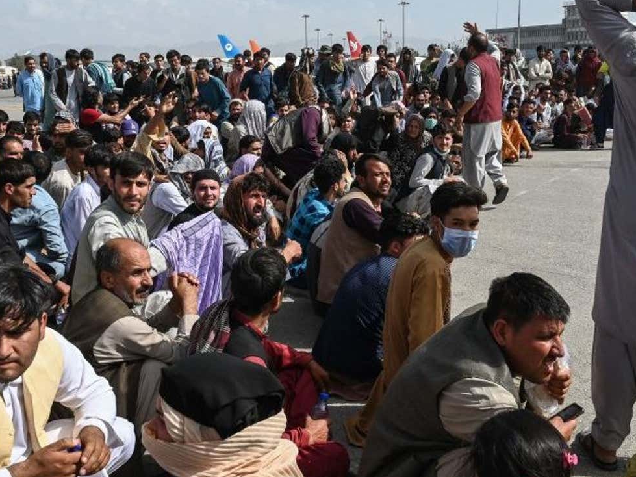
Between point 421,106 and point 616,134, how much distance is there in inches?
297

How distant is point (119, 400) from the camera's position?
10.6 ft

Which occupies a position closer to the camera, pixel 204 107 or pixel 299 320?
pixel 299 320

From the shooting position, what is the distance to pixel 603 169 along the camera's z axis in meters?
11.3

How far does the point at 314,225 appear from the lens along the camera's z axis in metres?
5.81

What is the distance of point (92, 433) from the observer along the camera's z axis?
241cm

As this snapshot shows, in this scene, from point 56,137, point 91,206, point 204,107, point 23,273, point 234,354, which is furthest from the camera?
point 204,107

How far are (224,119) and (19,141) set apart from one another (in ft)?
17.3

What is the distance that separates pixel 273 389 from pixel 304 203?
147 inches

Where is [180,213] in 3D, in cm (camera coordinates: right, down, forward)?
(-100, -18, 523)

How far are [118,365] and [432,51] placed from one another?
14.1m

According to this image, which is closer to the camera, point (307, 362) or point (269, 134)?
point (307, 362)

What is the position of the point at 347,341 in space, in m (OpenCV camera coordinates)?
(0.17, 0.60, 4.19)

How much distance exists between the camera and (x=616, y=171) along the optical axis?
314 cm

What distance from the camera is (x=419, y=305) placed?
134 inches

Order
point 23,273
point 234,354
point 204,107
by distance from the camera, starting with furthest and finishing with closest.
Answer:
point 204,107 → point 234,354 → point 23,273

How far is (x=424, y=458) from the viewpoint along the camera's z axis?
2.66 m

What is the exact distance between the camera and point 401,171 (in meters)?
7.56

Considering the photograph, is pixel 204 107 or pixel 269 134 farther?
pixel 204 107

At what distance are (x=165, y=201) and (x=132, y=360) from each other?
2325mm

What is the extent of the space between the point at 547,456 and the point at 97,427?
1.53 m

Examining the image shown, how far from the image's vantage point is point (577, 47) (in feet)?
78.6

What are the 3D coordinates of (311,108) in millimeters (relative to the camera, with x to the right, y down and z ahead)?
(-71, -1419, 7825)
